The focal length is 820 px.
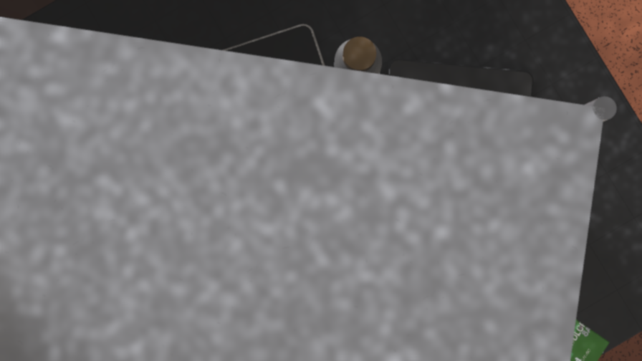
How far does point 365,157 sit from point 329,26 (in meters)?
0.583

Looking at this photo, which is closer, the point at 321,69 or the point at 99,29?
the point at 321,69

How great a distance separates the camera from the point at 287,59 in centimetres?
84.3

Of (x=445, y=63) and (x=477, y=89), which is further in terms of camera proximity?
(x=445, y=63)

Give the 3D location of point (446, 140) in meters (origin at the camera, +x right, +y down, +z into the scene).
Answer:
(0.044, -0.014, 0.289)

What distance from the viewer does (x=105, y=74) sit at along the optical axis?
0.292 m

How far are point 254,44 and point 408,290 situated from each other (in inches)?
23.38

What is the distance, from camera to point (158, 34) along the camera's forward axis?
0.854 meters

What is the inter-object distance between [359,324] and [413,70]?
58.4cm

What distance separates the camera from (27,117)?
0.291m

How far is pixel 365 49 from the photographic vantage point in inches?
28.80

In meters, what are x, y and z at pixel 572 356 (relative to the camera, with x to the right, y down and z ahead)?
(0.196, 0.137, 0.637)

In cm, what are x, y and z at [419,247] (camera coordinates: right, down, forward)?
(3.5, 2.3, 28.7)

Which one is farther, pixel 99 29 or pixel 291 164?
pixel 99 29

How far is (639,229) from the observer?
837mm

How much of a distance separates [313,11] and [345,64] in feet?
0.450

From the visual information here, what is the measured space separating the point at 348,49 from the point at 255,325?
1.570ft

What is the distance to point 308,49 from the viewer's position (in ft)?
2.765

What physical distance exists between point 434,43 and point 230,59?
0.587 m

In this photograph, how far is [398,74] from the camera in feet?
2.757

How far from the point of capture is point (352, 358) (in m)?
0.285
